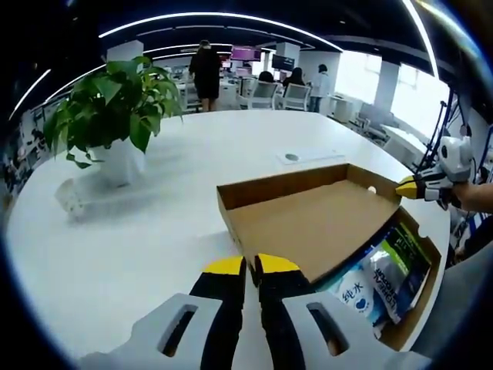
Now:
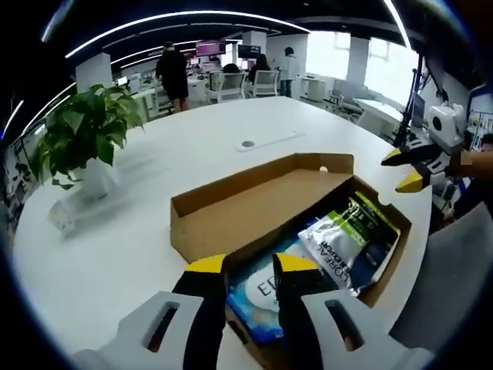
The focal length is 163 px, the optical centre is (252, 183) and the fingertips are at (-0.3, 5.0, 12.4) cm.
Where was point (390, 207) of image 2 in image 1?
[426, 240]
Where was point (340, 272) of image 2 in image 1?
[390, 299]
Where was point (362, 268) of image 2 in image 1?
[405, 295]
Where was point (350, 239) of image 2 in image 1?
[398, 267]
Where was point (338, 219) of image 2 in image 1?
[388, 248]
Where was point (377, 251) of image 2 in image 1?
[416, 280]
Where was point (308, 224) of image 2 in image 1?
[366, 252]
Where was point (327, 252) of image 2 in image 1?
[381, 279]
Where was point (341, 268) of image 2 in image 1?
[390, 295]
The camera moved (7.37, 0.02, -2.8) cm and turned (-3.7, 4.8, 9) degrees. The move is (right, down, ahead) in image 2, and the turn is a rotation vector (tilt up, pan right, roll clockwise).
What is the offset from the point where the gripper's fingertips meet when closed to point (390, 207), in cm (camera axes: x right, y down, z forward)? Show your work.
In image 1: (426, 240)
Lens distortion: too large to triangulate
Estimated depth ≈ 20.3 cm
Right of the camera ≈ 23.6 cm
Down from the camera ≈ 4.1 cm
From the fingertips = (right, down, depth) - fingertips = (23.6, 4.1, 20.3) - (-0.3, 5.0, 12.4) = (23.9, -0.9, 7.9) cm
Between the fingers? no
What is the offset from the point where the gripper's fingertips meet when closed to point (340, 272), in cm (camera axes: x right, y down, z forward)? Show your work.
In image 1: (390, 299)
Lens distortion: too large to triangulate
Estimated depth ≈ 15.7 cm
Right of the camera ≈ 10.8 cm
Down from the camera ≈ 10.9 cm
From the fingertips = (right, down, depth) - fingertips = (10.8, 10.9, 15.7) - (-0.3, 5.0, 12.4) = (11.1, 5.9, 3.3) cm
Between the fingers? no
